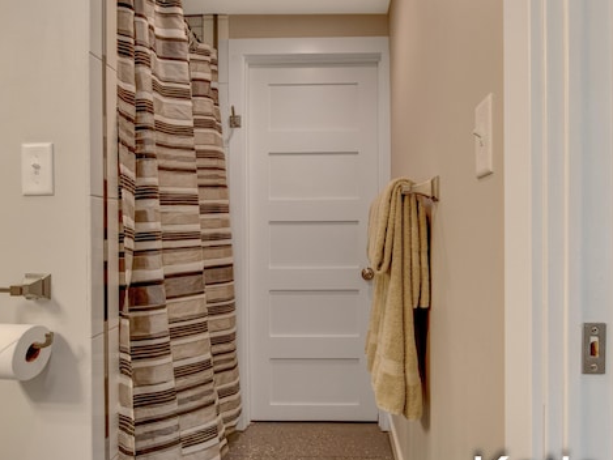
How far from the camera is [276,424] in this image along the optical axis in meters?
2.19

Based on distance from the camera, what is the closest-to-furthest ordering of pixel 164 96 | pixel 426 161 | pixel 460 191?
pixel 460 191 → pixel 426 161 → pixel 164 96

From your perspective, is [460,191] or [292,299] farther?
[292,299]

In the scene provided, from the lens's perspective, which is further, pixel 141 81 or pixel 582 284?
pixel 141 81

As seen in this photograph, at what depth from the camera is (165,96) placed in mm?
1573

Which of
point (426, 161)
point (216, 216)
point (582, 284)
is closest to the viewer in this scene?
point (582, 284)

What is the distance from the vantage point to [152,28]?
4.90ft

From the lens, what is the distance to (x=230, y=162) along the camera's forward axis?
219 centimetres

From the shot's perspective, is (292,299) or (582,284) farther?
(292,299)

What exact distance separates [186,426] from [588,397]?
4.79ft

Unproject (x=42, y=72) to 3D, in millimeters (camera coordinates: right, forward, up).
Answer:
(-610, 933, 364)

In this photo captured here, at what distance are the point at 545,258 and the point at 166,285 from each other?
131 cm

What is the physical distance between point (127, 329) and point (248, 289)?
1046mm

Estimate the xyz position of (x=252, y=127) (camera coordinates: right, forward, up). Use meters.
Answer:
(-0.30, 2.25, 0.59)

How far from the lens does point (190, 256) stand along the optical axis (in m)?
1.56

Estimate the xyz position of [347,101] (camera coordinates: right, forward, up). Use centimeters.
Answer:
(24, 224, 74)

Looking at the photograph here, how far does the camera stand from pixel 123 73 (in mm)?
1290

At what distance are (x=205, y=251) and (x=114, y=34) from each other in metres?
1.04

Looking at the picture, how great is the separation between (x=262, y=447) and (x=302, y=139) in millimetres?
1651

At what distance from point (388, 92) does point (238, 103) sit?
84 cm

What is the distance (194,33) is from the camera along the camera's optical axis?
2143mm

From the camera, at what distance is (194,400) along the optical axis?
5.16ft

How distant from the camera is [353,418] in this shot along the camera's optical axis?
7.15ft
